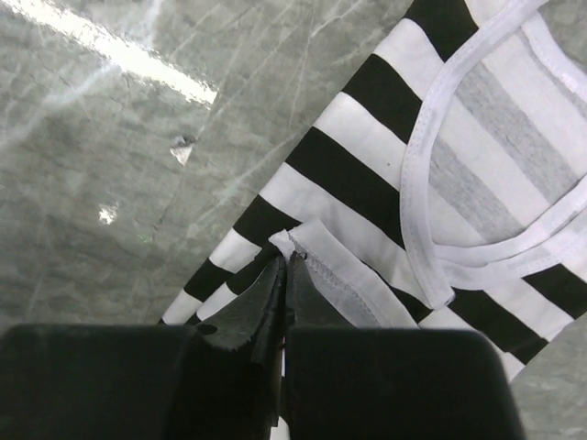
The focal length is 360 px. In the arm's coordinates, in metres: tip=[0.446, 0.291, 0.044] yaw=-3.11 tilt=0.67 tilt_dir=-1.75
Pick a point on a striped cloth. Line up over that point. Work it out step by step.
Striped cloth: at (502, 183)
Spot straight below the gripper: (283, 250)
Offset right in the image ≈ 0.117 m
Offset up in the image ≈ 0.027 m
Image right, in the arm's axes = (cos(yaw), sin(yaw)) = (cos(-3.11), sin(-3.11)) = (-1.000, -0.032)
Image up, in the arm's axes = (-sin(yaw), cos(yaw)) = (0.032, -1.000)
Move = offset right * image right + offset up * image up = 0.117 * (-1.000, -0.032) + 0.027 * (0.032, -1.000) = (-0.116, -0.031) m
Goal = tip + move = (0.446, 0.291) + (-0.116, -0.031) = (0.330, 0.260) m
Length of the move = sqrt((-0.116)^2 + (-0.031)^2) = 0.120 m
Lined up before the move (within 0.02 m)? 0.120 >= 0.02, so no
